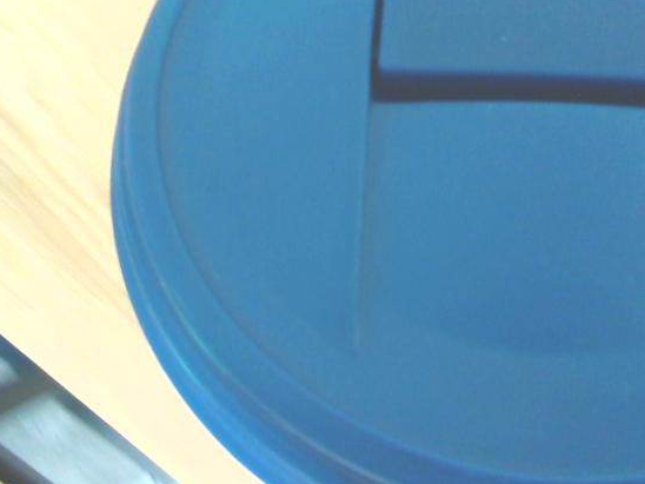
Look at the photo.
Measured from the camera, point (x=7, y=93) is 0.404 m away.
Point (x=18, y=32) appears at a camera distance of 0.402 m.
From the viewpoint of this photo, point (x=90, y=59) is 0.404 m away.
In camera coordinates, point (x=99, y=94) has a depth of 0.406 m.
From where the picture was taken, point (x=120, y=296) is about 0.414 m away.
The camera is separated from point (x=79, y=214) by 0.411 m.
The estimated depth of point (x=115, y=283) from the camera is 0.414 m.
